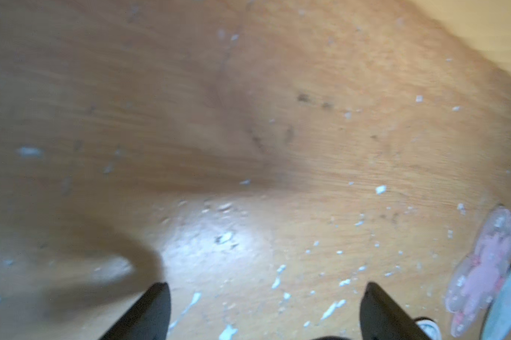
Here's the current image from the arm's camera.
Input: How far away from the fingertips is the pink blossom coaster at (x=480, y=273)? Tell me briefly.
Output: From the end effector fingertips to the pink blossom coaster at (x=480, y=273) it is 332 mm.
